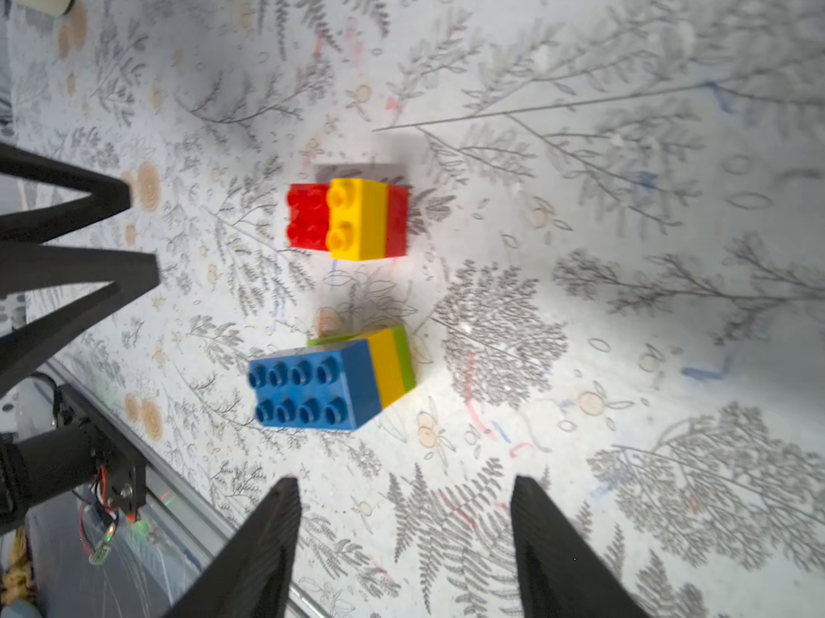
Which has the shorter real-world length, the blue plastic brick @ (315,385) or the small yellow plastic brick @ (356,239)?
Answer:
The small yellow plastic brick.
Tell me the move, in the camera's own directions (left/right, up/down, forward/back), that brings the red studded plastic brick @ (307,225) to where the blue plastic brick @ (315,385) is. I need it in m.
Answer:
0.011 metres right; 0.069 metres down; 0.031 metres back.
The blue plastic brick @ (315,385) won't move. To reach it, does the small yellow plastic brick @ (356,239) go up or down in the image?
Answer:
Down.
